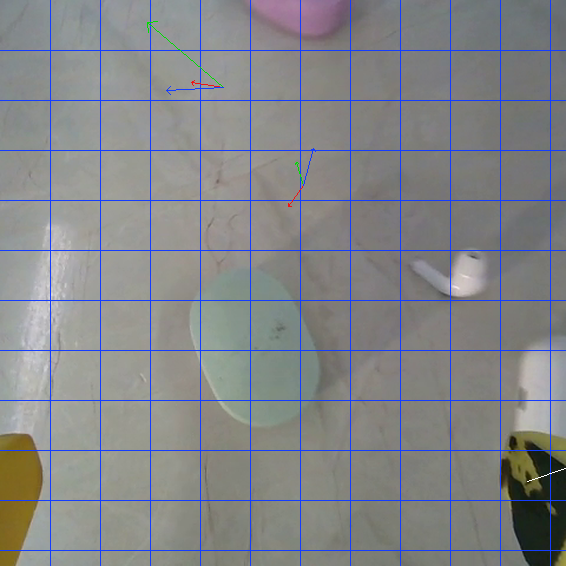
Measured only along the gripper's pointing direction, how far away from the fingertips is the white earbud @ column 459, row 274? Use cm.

The forward distance from the fingertips along the approach axis to the white earbud @ column 459, row 274 is 11.0cm.

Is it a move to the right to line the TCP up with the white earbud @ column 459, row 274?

Yes.

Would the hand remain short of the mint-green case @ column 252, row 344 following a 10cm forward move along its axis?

No.

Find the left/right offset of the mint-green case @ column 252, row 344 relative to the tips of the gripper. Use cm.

Measured sideways from the fingers, the position of the mint-green case @ column 252, row 344 is 0.6cm to the left.

